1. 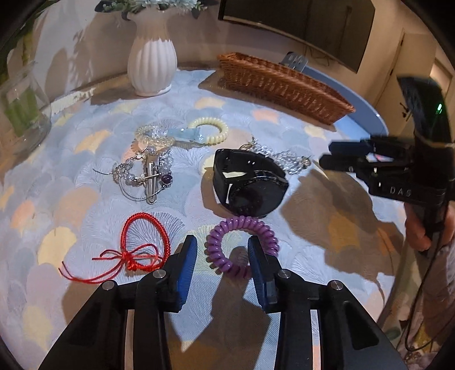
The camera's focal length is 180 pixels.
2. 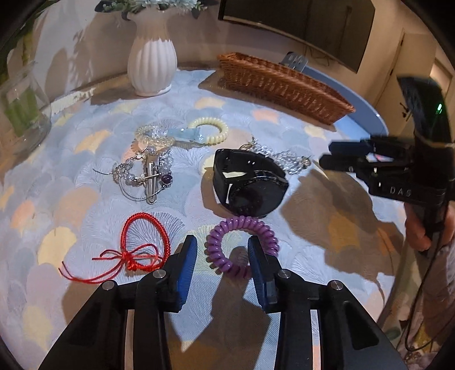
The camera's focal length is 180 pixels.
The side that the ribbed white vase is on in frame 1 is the left.
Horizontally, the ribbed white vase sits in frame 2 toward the left.
